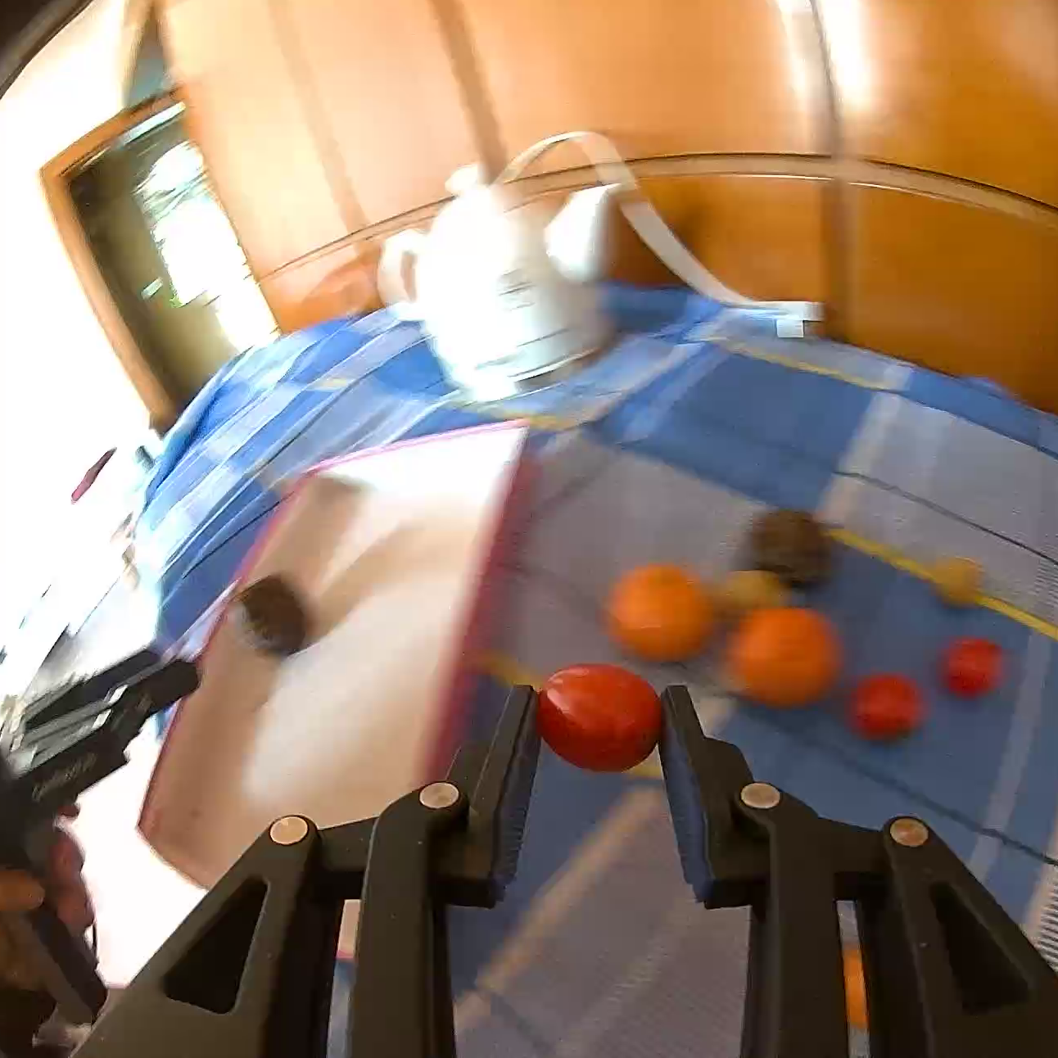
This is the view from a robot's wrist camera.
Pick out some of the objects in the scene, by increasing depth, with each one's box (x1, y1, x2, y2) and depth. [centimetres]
- orange fruit: [727, 608, 840, 707]; 16.9 cm
- yellow-brown nut: [929, 557, 983, 606]; 18.9 cm
- orange fruit: [607, 564, 714, 662]; 19.4 cm
- yellow-brown nut: [715, 570, 791, 618]; 20.4 cm
- white tray: [140, 423, 527, 887]; 29.3 cm
- white electric kettle: [378, 132, 816, 399]; 33.4 cm

